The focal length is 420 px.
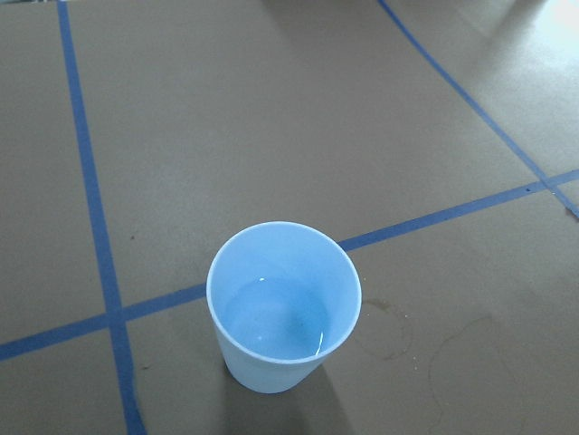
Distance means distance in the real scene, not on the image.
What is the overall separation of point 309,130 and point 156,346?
0.802 ft

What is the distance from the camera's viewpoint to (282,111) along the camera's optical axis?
0.421 m

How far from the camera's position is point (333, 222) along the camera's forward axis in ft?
1.121

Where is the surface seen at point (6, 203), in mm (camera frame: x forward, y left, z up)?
(308, 210, 9)

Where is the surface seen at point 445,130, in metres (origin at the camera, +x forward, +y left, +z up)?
(0.439, -0.164, 0.089)

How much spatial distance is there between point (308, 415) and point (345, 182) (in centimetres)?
19.7

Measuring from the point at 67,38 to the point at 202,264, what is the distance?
1.036 ft

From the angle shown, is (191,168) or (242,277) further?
(191,168)

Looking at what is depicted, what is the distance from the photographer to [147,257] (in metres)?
0.297

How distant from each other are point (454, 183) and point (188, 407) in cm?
29.7

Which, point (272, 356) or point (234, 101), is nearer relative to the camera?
point (272, 356)

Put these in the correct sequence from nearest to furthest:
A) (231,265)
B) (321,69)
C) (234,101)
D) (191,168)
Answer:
1. (231,265)
2. (191,168)
3. (234,101)
4. (321,69)

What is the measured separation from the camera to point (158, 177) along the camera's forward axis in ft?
1.131

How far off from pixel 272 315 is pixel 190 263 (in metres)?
0.072

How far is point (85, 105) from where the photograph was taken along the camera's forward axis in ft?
1.262

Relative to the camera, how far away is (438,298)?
31.2cm

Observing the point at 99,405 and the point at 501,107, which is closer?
the point at 99,405

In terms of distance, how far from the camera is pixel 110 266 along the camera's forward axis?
0.289 meters

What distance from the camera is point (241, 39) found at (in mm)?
489

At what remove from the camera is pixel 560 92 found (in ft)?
1.713

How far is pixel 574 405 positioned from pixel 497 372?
54 mm

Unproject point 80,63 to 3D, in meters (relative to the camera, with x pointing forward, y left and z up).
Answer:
(0.420, 0.211, 0.153)

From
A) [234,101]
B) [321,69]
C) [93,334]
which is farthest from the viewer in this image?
[321,69]
